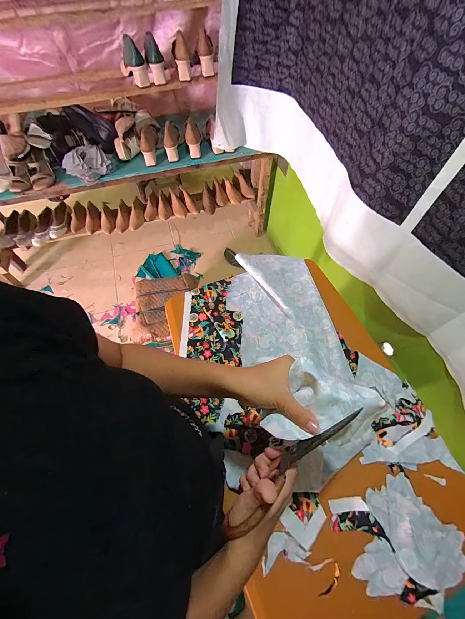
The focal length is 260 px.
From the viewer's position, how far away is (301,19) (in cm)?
93.1

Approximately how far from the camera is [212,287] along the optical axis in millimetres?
736

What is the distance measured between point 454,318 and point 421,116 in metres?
0.48

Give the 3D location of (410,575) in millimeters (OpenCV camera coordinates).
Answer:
(304, 454, 447)

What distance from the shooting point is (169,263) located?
173.2 centimetres

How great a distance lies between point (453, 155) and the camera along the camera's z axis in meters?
0.52

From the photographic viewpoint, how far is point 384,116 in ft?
2.01

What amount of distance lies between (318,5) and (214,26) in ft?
2.04

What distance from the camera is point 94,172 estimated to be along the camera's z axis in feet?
3.73

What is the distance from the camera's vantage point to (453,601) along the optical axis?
0.51 m

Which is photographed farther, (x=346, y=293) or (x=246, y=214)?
(x=246, y=214)

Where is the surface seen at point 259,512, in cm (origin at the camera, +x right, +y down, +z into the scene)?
(2.6, 19.7, 25.4)

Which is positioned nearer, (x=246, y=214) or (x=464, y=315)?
(x=464, y=315)

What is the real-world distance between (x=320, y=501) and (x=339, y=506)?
3.6 cm

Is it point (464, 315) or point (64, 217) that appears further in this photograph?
point (64, 217)

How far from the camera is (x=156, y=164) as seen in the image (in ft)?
3.87

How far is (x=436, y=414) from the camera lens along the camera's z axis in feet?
2.52

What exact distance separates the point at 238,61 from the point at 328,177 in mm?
597

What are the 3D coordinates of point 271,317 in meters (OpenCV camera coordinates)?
(0.105, 0.021, 0.700)

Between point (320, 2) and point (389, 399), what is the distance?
1167mm

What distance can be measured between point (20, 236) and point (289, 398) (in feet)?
5.85

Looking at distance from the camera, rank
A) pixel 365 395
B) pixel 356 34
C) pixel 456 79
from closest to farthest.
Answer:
1. pixel 365 395
2. pixel 456 79
3. pixel 356 34

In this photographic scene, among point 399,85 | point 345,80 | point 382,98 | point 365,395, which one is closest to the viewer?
point 365,395
